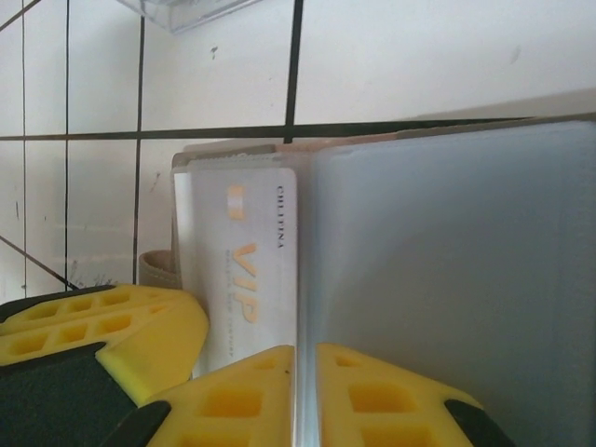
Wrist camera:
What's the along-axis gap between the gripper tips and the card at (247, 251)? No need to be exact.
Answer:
3 centimeters from the fingertips.
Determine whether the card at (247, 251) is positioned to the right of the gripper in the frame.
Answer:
no
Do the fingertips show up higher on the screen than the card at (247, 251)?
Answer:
No.
